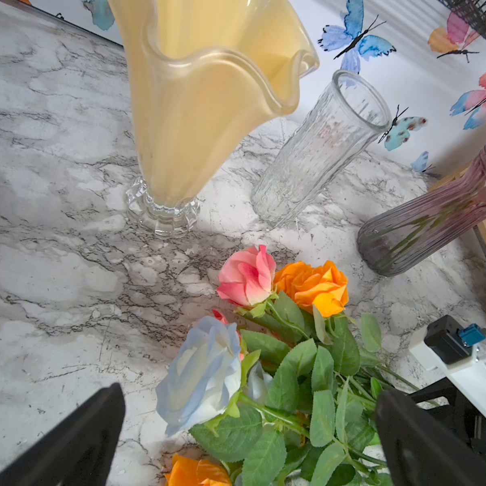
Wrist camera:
Sliding the camera sideways to centre the purple vase at (403, 235), which way should it move, left or right?
1) left
2) right
Answer: 2
Which horizontal direction in the image must a gripper holding the orange rose at (316, 287) go to deliver it to the purple vase at (403, 235), left or right?
1) right
2) left
Answer: 1
A guess about which side of the pale blue-white rose at (203, 380) the orange rose at (316, 287) is on turned out incorrect. Which side was guessed, left or right?
1) left
2) right
Answer: 1
If a radar at the camera scanned the scene, which of the orange rose at (316, 287) or the yellow ruffled vase at (219, 58) would give the longer echo delay?
1) the yellow ruffled vase
2) the orange rose
Answer: 2
Imagine walking toward the camera from a point far beyond both objects along its line of sight. Which would you reach first, the orange rose at (316, 287) or the yellow ruffled vase at (219, 58)?
1) the yellow ruffled vase
2) the orange rose
Answer: 2
